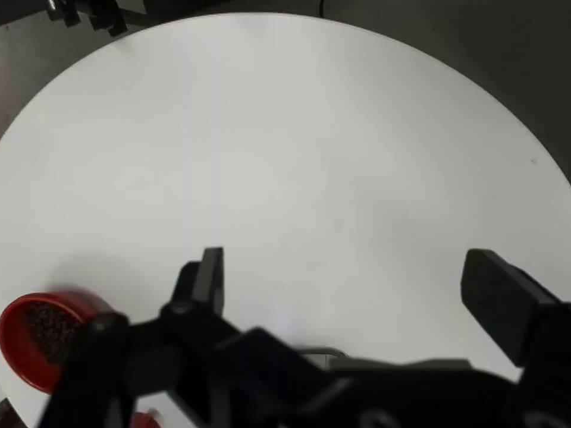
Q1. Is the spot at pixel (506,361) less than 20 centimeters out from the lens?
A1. No

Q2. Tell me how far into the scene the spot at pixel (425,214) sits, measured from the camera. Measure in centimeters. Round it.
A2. 53 centimeters

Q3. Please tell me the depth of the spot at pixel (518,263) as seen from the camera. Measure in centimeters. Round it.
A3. 54 centimeters

